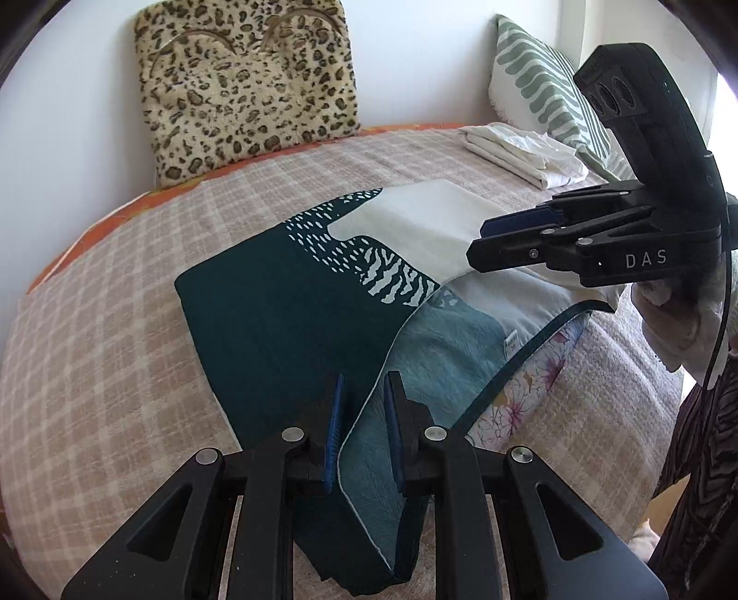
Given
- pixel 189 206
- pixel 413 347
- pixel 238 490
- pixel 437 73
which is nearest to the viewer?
pixel 238 490

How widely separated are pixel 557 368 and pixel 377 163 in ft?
1.033

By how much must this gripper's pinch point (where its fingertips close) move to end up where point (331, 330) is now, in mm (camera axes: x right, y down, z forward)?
(-16, -22, 9)

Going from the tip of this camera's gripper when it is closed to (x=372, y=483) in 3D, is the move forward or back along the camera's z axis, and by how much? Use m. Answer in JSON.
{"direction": "back", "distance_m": 0.034}

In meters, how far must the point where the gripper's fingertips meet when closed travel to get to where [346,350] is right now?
0.016

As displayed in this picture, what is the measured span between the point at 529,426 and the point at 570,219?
0.111 meters

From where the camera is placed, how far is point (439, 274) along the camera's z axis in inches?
6.14

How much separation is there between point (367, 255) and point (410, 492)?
0.133m

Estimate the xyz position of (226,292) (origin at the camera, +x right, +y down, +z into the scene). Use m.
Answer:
(-0.084, -0.008, 0.158)

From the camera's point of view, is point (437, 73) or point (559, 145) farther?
point (437, 73)

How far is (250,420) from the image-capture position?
114 mm

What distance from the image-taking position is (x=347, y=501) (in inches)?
3.60

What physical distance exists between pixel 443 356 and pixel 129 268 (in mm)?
294

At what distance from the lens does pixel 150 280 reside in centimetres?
19.9

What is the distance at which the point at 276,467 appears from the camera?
0.060 m

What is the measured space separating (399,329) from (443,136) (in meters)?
0.481

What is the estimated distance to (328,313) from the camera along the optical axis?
146 mm

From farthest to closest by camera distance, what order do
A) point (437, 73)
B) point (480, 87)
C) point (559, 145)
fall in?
point (480, 87)
point (437, 73)
point (559, 145)

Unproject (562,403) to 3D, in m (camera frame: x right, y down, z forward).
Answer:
(0.122, 0.060, 0.135)

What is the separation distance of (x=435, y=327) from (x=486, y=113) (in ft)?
2.972

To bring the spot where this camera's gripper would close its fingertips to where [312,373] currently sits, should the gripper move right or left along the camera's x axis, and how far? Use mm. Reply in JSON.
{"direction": "left", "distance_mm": 24}

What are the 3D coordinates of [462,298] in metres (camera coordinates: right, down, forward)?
(0.054, -0.004, 0.149)

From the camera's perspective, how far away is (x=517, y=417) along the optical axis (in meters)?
0.118

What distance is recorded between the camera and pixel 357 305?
0.148 m

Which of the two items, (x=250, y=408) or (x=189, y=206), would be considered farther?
(x=189, y=206)

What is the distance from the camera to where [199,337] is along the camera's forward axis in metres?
0.141

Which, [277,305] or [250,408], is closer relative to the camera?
[250,408]
